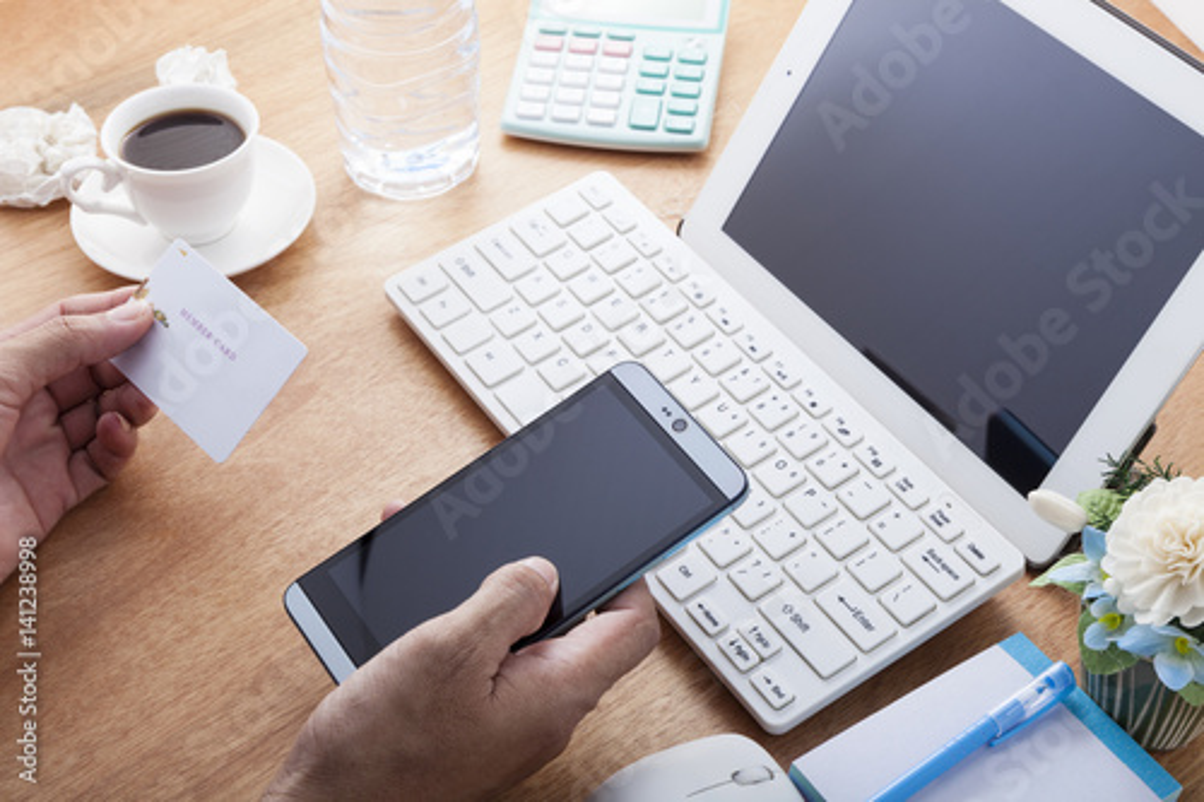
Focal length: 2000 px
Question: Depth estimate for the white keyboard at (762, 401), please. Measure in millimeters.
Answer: About 780 mm.

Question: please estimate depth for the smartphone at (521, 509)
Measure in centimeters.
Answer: It's 71.1 cm away.

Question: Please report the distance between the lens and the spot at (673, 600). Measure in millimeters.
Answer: About 722 mm.

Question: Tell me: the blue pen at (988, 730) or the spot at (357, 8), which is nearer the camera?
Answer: The nearer one is the blue pen at (988, 730).

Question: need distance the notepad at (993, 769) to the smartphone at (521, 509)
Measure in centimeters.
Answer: Roughly 18.6 cm.

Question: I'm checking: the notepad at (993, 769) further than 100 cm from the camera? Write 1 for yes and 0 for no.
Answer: 0

